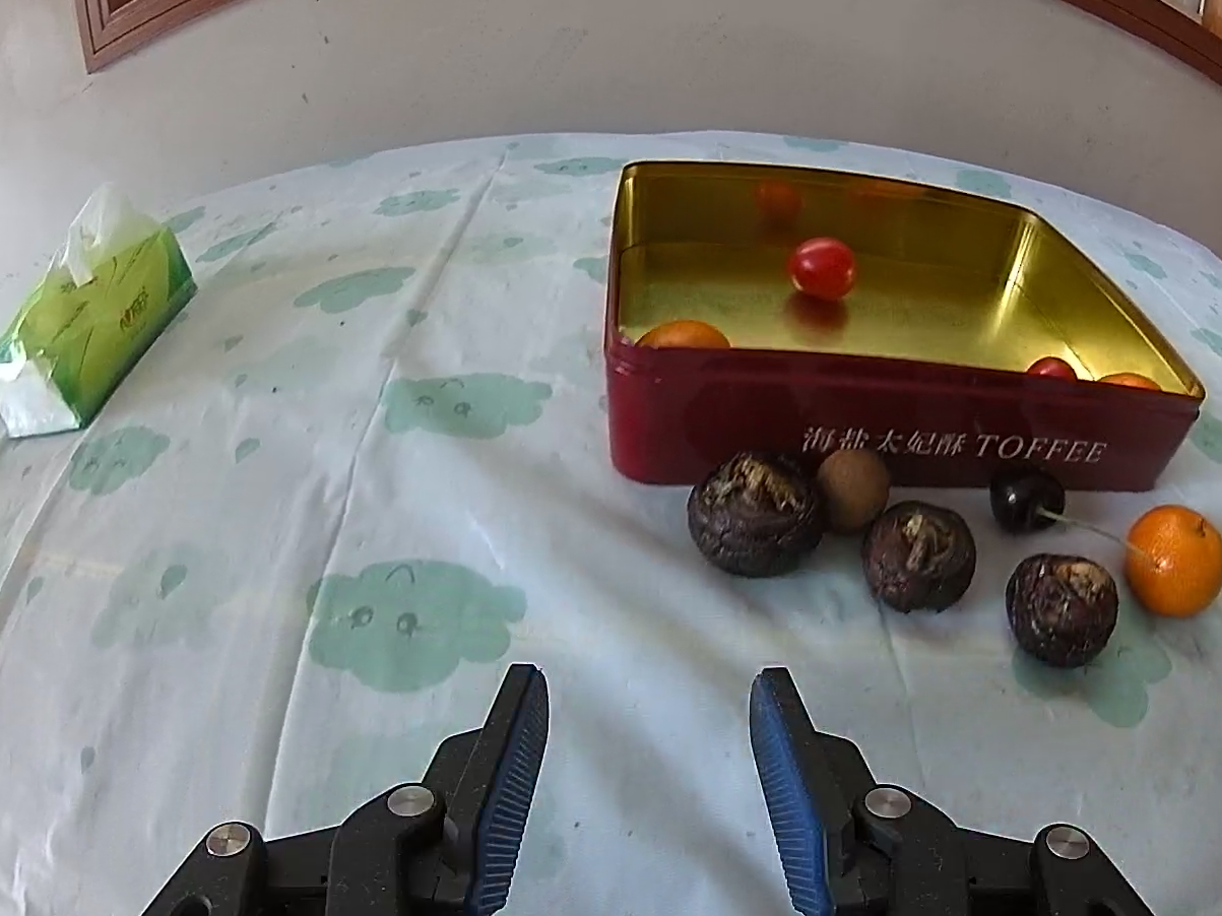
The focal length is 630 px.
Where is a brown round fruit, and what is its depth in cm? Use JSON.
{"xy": [915, 549], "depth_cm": 16.1}
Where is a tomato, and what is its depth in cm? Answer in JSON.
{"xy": [820, 265], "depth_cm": 26.6}
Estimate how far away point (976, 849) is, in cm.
6.9
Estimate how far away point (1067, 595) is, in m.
0.147
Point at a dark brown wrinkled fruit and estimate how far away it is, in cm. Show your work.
Pixel: (757, 517)
Opposite edges: (708, 558), (806, 473)
Span in the image = sqrt((806 - 708)^2 + (558 - 473)^2) = 130 px
True span ≈ 3.7 cm
Depth = focal length * true span / span in the image = 630 * 3.7 / 130 = 17.9 cm
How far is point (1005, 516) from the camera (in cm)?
18.2
